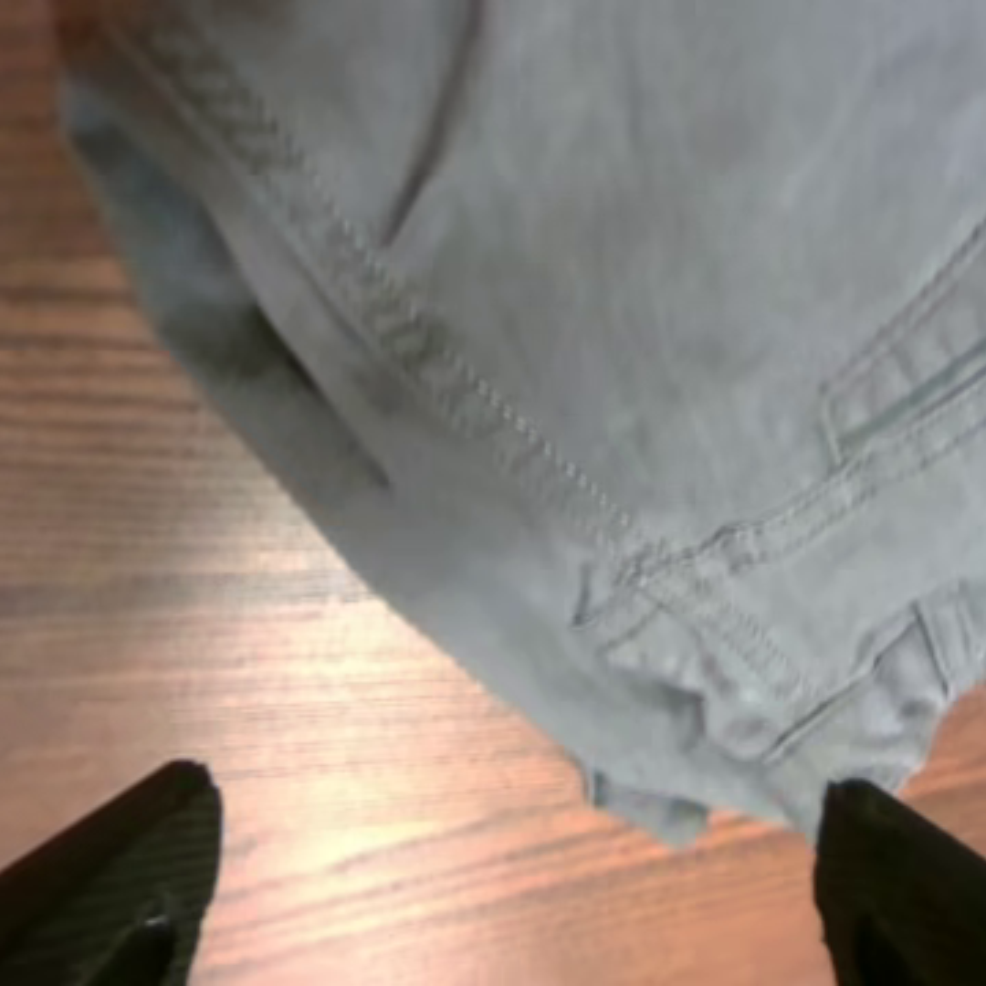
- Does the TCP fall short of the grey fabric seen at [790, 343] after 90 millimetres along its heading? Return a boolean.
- true
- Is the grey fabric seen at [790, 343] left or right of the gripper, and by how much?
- right by 64 millimetres
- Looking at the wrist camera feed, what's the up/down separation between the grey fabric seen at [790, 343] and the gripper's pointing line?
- up by 11 millimetres
